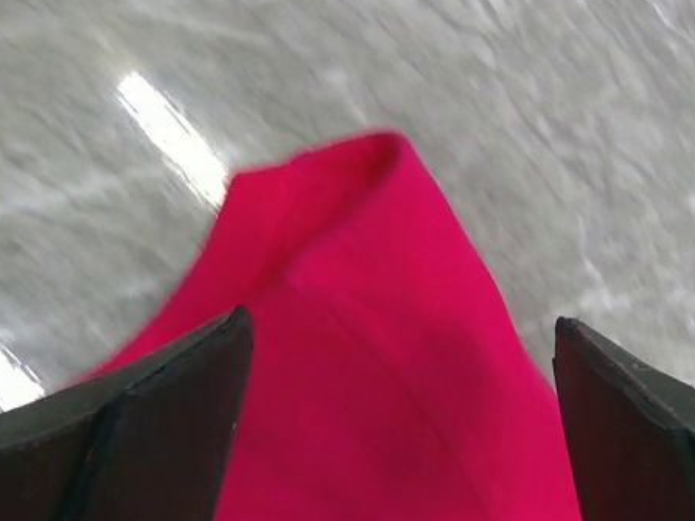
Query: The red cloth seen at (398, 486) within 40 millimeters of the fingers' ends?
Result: No.
